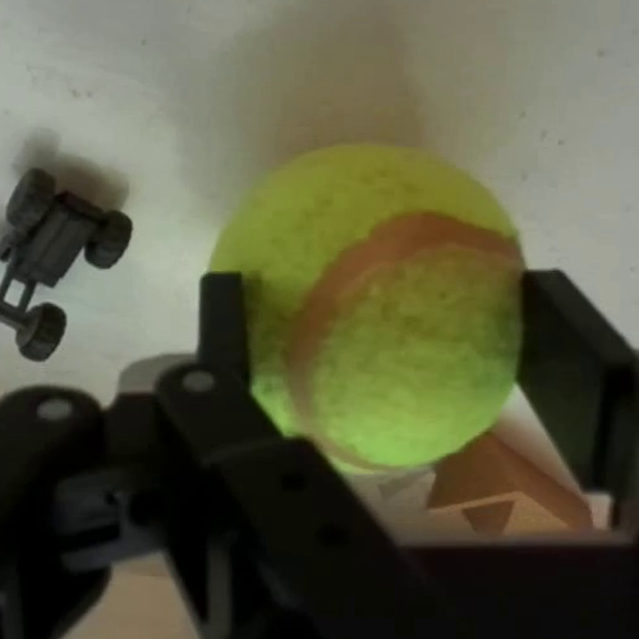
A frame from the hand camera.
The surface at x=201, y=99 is 0.0 centimetres above the table.
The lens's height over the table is 17.7 centimetres.
